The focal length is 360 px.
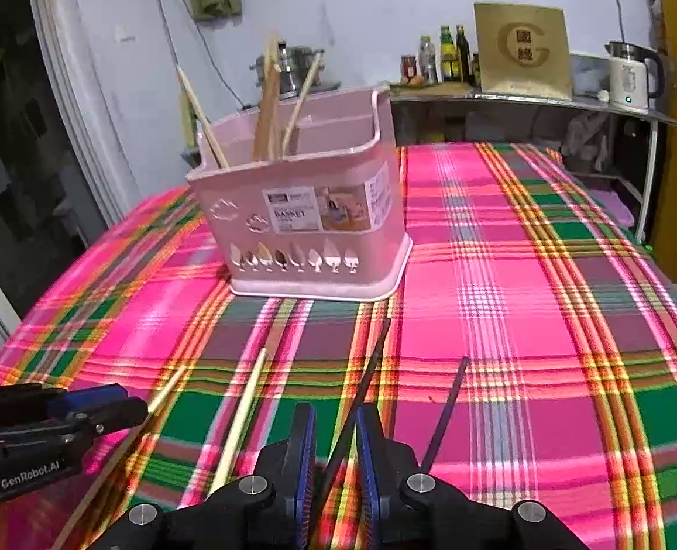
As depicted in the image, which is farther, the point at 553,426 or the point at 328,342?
the point at 328,342

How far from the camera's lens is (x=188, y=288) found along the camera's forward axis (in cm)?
32.4

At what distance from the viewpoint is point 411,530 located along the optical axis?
6.0 centimetres

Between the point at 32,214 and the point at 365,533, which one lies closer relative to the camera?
the point at 365,533

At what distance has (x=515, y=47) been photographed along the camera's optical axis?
0.81m

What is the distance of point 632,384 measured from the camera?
0.479 feet

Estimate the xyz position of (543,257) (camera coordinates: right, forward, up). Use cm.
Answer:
(16.4, 25.5, 1.9)

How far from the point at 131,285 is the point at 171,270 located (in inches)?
2.13

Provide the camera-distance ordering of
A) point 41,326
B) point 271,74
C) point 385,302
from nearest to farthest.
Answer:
point 271,74 → point 385,302 → point 41,326

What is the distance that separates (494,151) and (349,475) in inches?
19.87

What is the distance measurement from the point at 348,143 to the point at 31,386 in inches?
10.69

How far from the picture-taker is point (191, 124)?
1254 mm

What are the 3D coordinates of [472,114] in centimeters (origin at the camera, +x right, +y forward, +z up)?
(52.6, 126.6, 65.1)

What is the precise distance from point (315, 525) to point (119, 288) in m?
0.36

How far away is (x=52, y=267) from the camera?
7.811 ft

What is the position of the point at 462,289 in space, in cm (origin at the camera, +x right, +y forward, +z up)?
(8.7, 24.2, -0.9)

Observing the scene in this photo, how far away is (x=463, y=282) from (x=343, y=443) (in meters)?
0.14

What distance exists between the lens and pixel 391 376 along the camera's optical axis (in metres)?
0.19

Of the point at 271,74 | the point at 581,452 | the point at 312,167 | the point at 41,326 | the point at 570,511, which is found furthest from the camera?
the point at 41,326

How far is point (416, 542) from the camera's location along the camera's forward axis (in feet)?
0.19

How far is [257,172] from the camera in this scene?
223mm

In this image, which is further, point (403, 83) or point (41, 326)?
point (403, 83)

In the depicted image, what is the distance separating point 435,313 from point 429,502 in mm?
170
